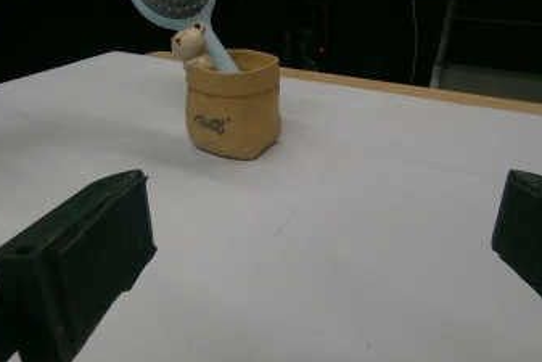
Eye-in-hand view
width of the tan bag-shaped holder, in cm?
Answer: ~7.6 centimetres
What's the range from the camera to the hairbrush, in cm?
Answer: ~28.0 centimetres
